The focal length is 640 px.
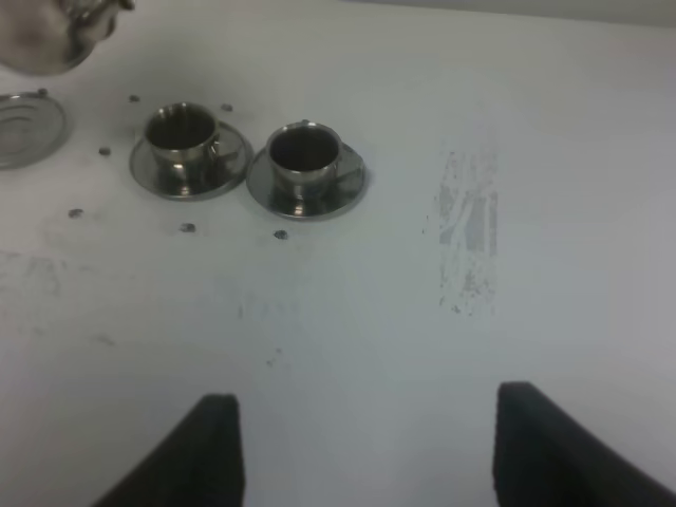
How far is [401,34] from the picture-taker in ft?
2.132

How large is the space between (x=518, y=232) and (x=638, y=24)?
0.347 metres

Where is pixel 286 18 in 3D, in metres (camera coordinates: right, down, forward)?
(-0.055, -0.243, 0.666)

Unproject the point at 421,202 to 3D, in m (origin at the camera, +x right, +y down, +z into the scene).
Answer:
(0.063, -0.040, 0.496)

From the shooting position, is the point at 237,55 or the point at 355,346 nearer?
the point at 355,346

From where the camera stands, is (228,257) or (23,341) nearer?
(23,341)

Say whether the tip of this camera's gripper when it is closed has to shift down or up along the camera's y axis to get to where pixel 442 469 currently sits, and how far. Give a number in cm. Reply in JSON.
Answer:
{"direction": "down", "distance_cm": 8.9}

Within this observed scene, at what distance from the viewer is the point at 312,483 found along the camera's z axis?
35.3 centimetres

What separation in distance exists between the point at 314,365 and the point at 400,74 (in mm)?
322

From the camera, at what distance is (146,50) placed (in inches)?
24.57

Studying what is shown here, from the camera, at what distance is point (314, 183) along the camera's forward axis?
1.540 ft

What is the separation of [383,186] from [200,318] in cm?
17.9

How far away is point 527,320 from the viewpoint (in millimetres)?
425

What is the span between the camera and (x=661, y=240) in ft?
1.548

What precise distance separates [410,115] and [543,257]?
7.18 inches

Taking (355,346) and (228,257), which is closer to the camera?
(355,346)

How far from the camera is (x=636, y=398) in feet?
1.275

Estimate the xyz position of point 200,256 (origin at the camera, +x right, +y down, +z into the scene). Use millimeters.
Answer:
(-100, 1, 458)

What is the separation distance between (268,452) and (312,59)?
1.287ft

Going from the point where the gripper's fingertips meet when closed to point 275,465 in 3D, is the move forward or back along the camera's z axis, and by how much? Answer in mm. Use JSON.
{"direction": "forward", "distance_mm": 239}

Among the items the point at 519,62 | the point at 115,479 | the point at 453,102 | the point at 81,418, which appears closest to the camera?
the point at 115,479

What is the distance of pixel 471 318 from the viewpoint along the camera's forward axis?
0.425 metres

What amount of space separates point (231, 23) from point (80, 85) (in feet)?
0.538

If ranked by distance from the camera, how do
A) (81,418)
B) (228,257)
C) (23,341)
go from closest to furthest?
(81,418)
(23,341)
(228,257)

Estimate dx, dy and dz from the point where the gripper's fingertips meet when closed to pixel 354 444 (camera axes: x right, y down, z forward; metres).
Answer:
(0.006, 0.078, 0.248)

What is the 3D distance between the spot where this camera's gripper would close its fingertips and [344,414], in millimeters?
267

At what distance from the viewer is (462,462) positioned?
36.2 cm
